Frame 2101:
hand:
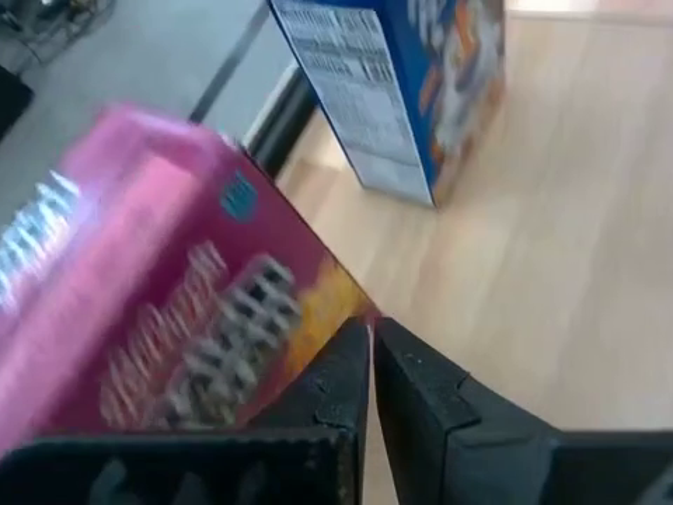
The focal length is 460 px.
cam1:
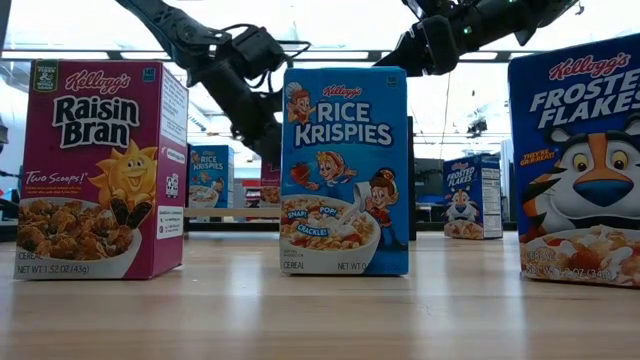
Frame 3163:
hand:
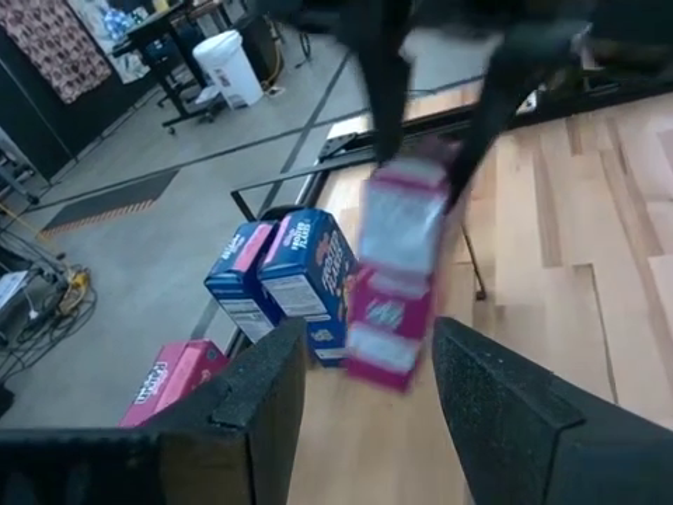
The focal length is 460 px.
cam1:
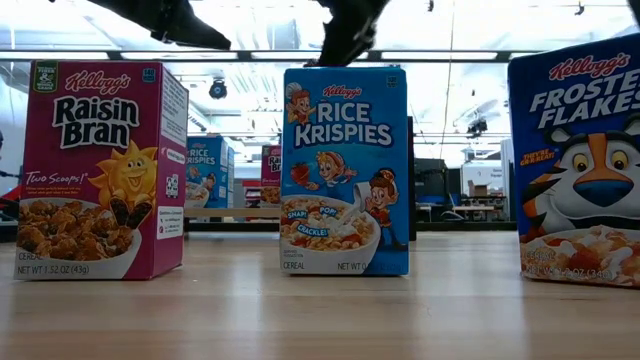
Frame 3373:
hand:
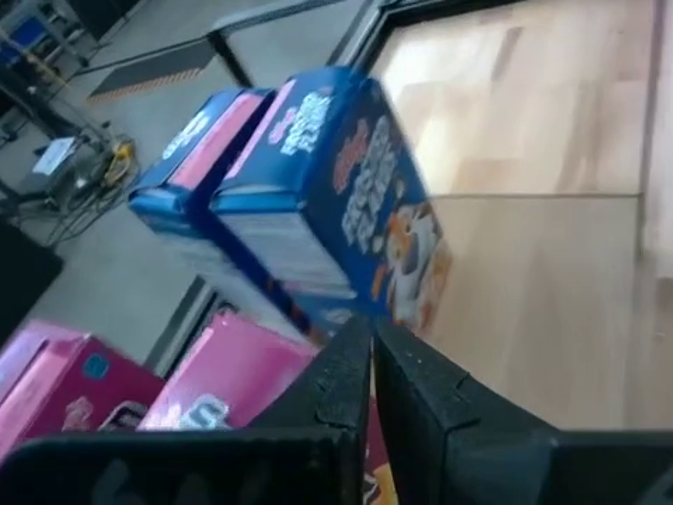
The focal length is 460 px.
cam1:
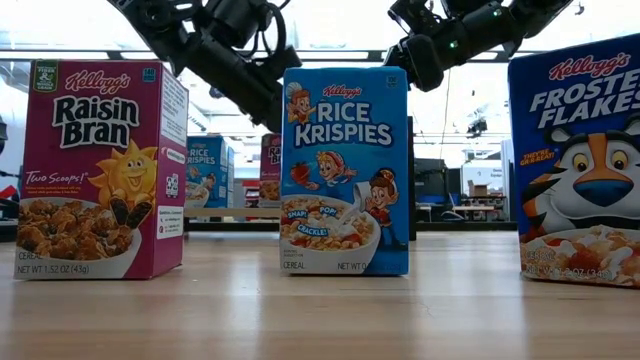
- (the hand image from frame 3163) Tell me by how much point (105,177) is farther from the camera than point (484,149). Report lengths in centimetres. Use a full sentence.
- The depth of point (105,177) minus the depth of point (484,149) comes out to 424.8 centimetres.
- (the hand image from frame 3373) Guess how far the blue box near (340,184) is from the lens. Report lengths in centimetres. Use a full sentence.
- Along the camera's viewing axis, the blue box near (340,184) is 15.8 centimetres out.
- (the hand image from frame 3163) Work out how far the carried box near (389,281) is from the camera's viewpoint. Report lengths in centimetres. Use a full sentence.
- The carried box near (389,281) lies at roughly 20.4 centimetres from the camera.
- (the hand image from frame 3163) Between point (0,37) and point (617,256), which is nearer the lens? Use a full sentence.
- Measured from the camera, the closer of point (617,256) and point (0,37) is point (617,256).
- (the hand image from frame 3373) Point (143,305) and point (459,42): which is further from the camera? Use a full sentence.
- Of point (143,305) and point (459,42), the one farther from the camera is point (143,305).
